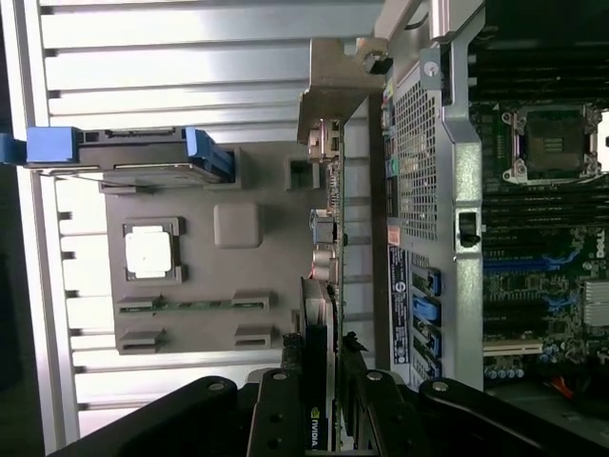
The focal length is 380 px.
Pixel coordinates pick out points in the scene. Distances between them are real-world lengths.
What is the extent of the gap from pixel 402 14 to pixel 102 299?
369 millimetres

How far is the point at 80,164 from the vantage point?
22.0cm

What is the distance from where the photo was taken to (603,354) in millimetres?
377

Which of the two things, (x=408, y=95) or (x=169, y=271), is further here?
(x=169, y=271)

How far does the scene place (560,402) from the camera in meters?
0.340

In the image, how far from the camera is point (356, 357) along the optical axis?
0.433 feet

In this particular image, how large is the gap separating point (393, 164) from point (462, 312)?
0.161 meters

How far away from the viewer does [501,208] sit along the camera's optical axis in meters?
0.363

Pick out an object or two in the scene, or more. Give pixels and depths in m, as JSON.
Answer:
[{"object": "gpu", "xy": [321, 325], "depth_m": 0.139}]

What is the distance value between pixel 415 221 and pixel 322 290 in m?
0.158

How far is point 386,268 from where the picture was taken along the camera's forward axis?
1.207ft

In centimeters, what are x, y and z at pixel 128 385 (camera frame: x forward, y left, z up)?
(38.6, 18.2, -15.8)

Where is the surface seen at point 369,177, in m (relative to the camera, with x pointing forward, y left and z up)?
(0.377, -0.066, 0.056)

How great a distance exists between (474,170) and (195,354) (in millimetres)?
315

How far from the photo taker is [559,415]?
1.062 feet

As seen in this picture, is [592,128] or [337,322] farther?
[592,128]

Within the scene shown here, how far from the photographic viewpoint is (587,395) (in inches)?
13.03

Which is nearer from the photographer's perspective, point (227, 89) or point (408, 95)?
point (408, 95)
